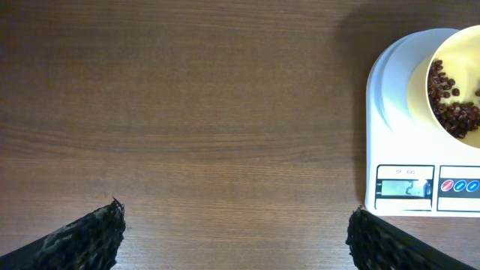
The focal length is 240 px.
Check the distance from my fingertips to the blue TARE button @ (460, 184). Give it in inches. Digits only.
12.7
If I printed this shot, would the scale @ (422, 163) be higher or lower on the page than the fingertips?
higher
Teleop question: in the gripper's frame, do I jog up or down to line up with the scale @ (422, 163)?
down
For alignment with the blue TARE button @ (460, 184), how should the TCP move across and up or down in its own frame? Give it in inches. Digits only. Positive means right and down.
(+10.3, +4.1)
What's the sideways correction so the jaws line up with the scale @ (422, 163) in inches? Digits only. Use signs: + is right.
+8.5
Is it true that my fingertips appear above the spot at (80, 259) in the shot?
yes
